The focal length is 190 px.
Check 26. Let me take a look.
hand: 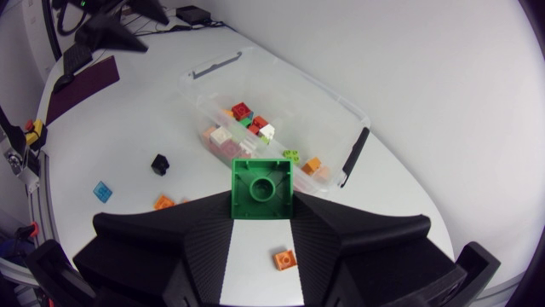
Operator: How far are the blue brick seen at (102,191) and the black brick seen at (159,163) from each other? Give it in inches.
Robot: 5.8
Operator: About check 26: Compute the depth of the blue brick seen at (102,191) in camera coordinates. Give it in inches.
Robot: 11.0
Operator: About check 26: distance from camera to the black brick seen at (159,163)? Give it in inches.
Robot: 13.2
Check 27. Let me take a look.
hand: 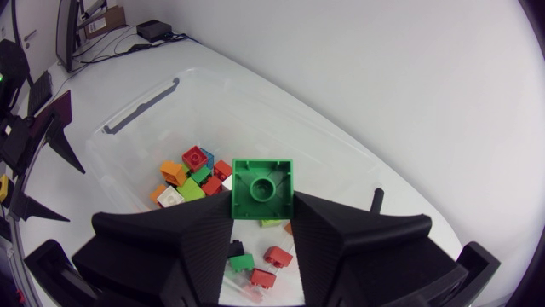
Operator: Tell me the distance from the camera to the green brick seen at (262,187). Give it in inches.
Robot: 4.0
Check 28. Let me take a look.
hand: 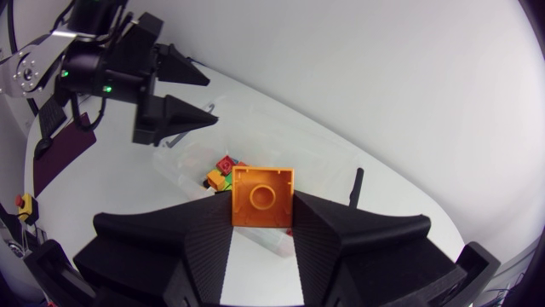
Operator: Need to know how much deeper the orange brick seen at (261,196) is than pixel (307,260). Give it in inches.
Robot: 1.4
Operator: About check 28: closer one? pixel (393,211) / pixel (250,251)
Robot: pixel (250,251)
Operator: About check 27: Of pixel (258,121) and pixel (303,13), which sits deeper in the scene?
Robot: pixel (303,13)
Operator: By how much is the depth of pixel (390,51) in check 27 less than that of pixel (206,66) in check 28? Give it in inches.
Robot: 20.3
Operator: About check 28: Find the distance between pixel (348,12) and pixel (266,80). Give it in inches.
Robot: 14.9
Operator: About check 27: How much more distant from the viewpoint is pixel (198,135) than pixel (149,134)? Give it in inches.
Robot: 3.4
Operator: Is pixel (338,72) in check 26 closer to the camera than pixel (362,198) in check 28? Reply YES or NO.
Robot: NO.
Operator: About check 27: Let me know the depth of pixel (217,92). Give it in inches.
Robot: 9.6
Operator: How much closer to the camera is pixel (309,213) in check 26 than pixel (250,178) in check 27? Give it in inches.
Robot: 1.3
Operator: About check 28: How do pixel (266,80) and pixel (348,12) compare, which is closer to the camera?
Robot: pixel (348,12)
